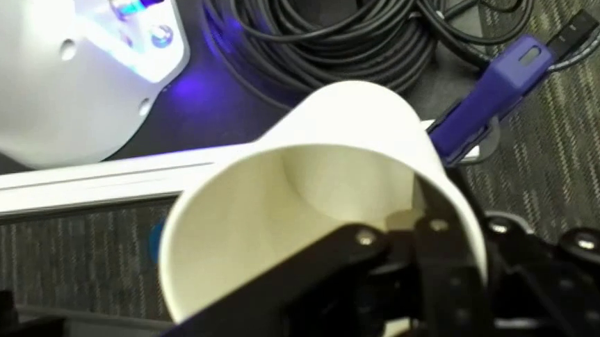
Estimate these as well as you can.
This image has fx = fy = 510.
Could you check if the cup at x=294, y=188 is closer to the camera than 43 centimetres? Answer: yes
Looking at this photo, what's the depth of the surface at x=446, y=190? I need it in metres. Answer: 0.123 metres
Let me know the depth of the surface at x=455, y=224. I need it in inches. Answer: 5.0 inches
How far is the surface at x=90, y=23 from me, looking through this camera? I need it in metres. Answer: 0.303 metres
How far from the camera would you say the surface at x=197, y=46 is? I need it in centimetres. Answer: 37.0 centimetres
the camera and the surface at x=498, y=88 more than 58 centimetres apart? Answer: no
